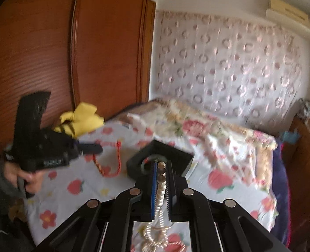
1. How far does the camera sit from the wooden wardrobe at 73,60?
706 millimeters.
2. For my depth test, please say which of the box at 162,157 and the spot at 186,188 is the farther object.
The box at 162,157.
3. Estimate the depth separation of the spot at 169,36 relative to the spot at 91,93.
904 millimeters.
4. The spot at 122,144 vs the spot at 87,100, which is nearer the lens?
The spot at 122,144.
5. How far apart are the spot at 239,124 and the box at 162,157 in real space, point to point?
1915 millimeters.
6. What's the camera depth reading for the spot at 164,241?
195 millimeters.
